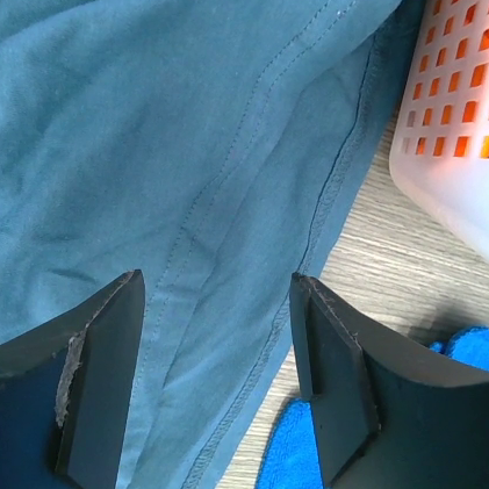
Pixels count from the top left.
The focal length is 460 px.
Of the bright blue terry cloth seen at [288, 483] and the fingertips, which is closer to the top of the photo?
the fingertips
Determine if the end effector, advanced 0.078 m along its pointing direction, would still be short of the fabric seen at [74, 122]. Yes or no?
no
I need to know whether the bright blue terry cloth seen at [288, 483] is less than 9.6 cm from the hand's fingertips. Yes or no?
no
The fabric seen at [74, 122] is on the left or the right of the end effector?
left
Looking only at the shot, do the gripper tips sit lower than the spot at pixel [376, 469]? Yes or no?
no
